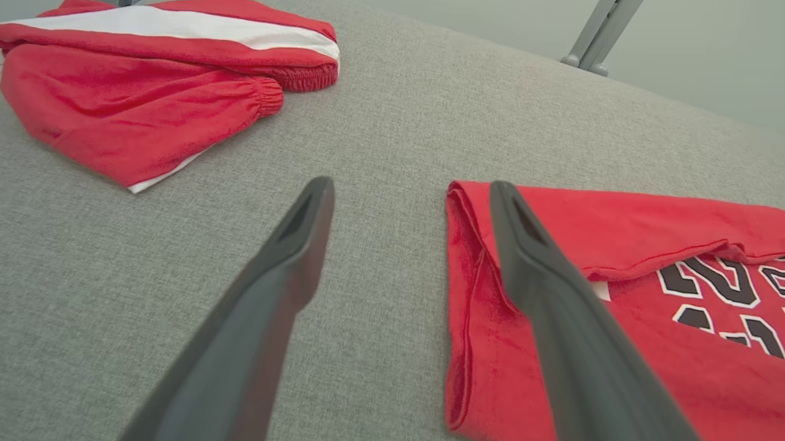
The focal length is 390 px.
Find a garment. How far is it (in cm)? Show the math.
Position in the image: (138, 81)
Opposite edges: (24, 125), (293, 15)
Apparent span = √((293 − 24)² + (125 − 15)²) = 291 px
Actual span ≈ 19.0 cm
Distance from the camera = focal length × actual span ÷ apparent span = 390 × 19.0 ÷ 291 = 25.5 cm
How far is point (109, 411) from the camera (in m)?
0.16
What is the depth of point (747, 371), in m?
0.21
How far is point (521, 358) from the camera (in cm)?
19.8
